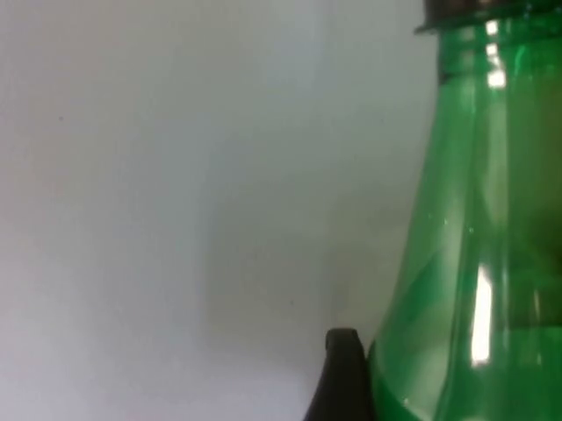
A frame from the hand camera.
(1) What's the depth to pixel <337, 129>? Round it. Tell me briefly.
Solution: 5 inches.
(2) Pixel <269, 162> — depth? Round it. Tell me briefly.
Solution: 5 inches.
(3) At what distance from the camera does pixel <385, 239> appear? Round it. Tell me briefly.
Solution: Roughly 5 inches.
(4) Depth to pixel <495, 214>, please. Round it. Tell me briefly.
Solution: Roughly 5 inches from the viewpoint.
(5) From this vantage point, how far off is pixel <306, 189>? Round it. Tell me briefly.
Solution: It's roughly 5 inches from the lens.
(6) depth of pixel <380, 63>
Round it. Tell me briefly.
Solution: Around 5 inches.
